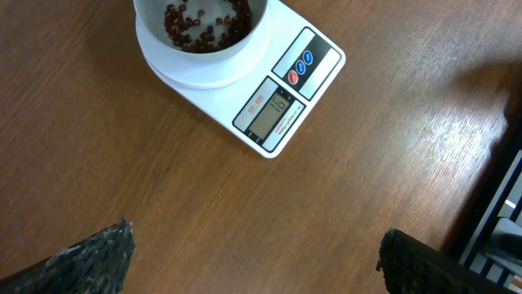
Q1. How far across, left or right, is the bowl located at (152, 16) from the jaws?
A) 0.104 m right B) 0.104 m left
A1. B) 0.104 m left

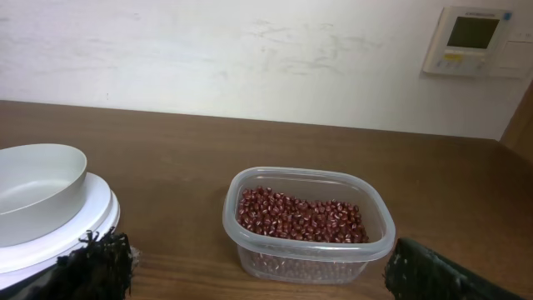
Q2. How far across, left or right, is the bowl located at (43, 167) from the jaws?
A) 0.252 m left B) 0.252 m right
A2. A) 0.252 m left

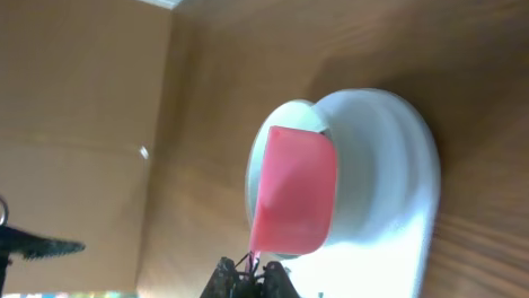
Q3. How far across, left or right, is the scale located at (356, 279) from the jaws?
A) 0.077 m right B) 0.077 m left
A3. A) 0.077 m right

